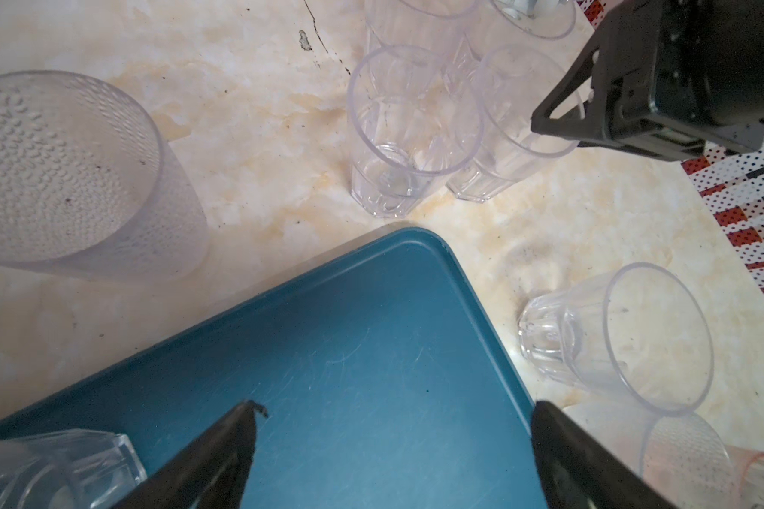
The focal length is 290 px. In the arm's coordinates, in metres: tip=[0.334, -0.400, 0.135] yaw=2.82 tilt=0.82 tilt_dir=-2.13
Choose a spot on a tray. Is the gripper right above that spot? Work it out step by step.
Tray: at (366, 350)
Going straight down, the gripper lands at: (350, 384)
Gap right in the image ~ 0.011 m
Gap up in the image ~ 0.022 m
Image right, in the arm's axes = (cos(yaw), sin(yaw)) = (cos(2.82), sin(2.82)) = (-0.949, 0.316)
Image up, in the arm's axes = (-sin(yaw), cos(yaw)) = (-0.316, -0.949)
Move = gap right * image right + gap up * image up = 0.011 * (-0.949, 0.316) + 0.022 * (-0.316, -0.949) = (-0.017, -0.017) m
Target = tip + move = (0.334, -0.400) + (-0.017, -0.017) = (0.317, -0.417) m
Length of the move = sqrt((-0.017)**2 + (-0.017)**2) = 0.024 m
Lined up (within 0.02 m)? 0.024 >= 0.02, so no
